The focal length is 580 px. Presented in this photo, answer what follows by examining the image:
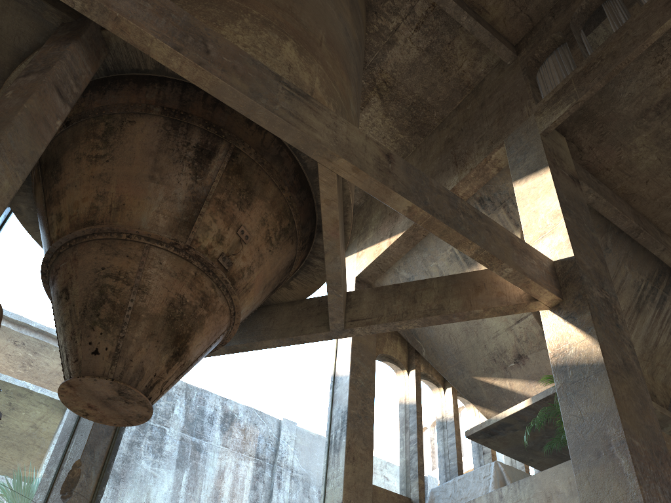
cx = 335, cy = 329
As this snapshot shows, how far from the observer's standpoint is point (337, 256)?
250 inches

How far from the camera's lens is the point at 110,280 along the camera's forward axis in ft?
16.7

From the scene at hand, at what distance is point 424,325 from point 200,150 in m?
3.38

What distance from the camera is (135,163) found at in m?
5.34

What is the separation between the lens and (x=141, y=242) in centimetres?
519

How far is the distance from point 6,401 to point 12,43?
39617 millimetres

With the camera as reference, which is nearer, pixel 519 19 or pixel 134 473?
pixel 519 19

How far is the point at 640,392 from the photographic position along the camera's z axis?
5.96 meters

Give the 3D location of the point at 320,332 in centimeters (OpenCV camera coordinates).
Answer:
(-19, 4, 743)

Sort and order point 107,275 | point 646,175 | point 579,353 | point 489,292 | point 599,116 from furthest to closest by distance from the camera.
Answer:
point 646,175, point 599,116, point 489,292, point 579,353, point 107,275

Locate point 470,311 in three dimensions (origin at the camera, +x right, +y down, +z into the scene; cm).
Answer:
(162, -22, 692)

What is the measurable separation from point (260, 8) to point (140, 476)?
43.5 meters

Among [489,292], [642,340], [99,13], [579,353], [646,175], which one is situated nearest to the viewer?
[99,13]

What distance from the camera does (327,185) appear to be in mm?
5624

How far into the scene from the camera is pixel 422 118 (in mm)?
11371

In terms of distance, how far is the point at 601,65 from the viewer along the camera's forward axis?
7.87 metres

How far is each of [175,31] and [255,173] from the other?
145cm

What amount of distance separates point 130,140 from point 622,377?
5.38 meters

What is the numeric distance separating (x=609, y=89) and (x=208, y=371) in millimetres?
20686

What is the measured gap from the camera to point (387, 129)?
11.6m

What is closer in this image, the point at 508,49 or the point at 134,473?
the point at 508,49

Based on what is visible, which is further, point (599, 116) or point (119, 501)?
point (119, 501)

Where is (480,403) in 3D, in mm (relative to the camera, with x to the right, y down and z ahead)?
(2656, 1351, 10540)
